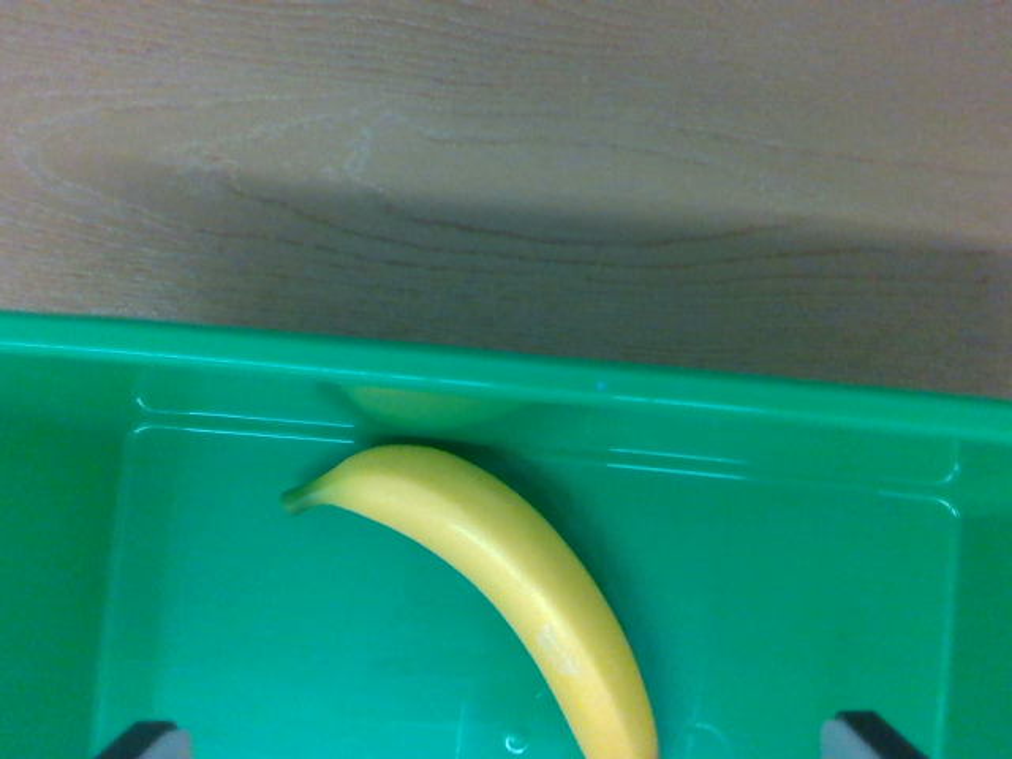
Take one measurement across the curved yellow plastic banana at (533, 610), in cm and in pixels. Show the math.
True size ≈ 15.0 cm
Opposite edges: (349, 458), (649, 706)
Size in pixels = √((649 − 349)² + (706 − 458)²) = 389 px
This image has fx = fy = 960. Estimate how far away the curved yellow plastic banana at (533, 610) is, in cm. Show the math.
Distance = focal length × true size ÷ size in pixels = 960 × 15.0 ÷ 389 = 37.0 cm
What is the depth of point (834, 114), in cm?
41.1
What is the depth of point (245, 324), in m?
0.410
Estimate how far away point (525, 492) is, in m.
0.401
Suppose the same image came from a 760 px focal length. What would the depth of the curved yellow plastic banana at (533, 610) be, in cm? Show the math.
Distance = focal length × true size ÷ size in pixels = 760 × 15.0 ÷ 389 = 29.3 cm
